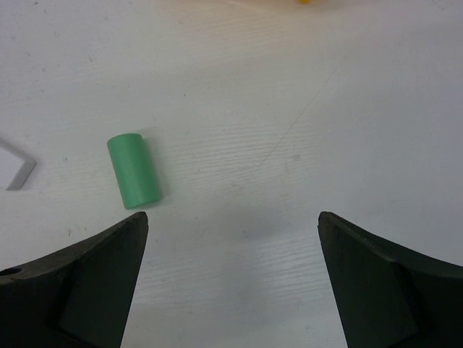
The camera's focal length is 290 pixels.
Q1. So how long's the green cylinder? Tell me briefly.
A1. Somewhere around 59 mm.

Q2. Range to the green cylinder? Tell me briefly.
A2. Depth: 226 mm.

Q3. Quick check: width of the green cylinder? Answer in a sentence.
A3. It measures about 31 mm.

